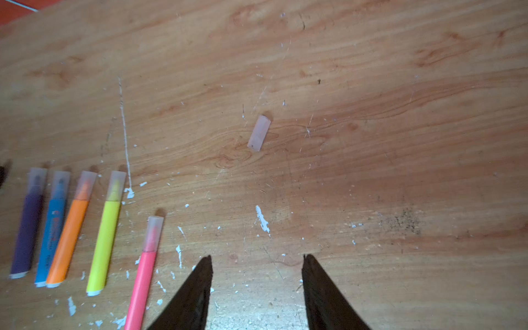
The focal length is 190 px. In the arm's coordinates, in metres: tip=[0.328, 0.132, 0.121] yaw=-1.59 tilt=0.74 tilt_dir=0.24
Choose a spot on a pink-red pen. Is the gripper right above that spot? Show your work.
Pink-red pen: pixel (138, 300)
Where the gripper would land: (279, 235)
Error right in the picture ≈ -0.153 m
Error up in the picture ≈ -0.063 m
Picture right, in the arm's axes = (cos(yaw), sin(yaw)) = (cos(-1.59), sin(-1.59)) = (-0.019, -1.000)
Picture up, in the arm's axes = (-sin(yaw), cos(yaw)) = (1.000, -0.019)
Move = error right × picture right + error up × picture up = -0.153 × (-0.019, -1.000) + (-0.063) × (1.000, -0.019) = (-0.060, 0.154) m
New position = tip + move = (0.328, 0.132) + (-0.060, 0.154) = (0.268, 0.286) m
Distance to move = √((-0.060)² + 0.154²) = 0.165 m
Lined up (within 0.02 m)? 0.165 ≥ 0.02, so no
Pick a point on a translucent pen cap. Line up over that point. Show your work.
Translucent pen cap: pixel (154, 225)
Where the gripper would land: (279, 235)
Error right in the picture ≈ -0.142 m
Error up in the picture ≈ 0.010 m
Picture right, in the arm's axes = (cos(yaw), sin(yaw)) = (cos(-1.59), sin(-1.59)) = (-0.019, -1.000)
Picture up, in the arm's axes = (-sin(yaw), cos(yaw)) = (1.000, -0.019)
Move = error right × picture right + error up × picture up = -0.142 × (-0.019, -1.000) + 0.010 × (1.000, -0.019) = (0.013, 0.142) m
New position = tip + move = (0.328, 0.132) + (0.013, 0.142) = (0.341, 0.274) m
Distance to move = √(0.013² + 0.142²) = 0.143 m
Lined up before the move (within 0.02 m)? 0.143 ≥ 0.02, so no
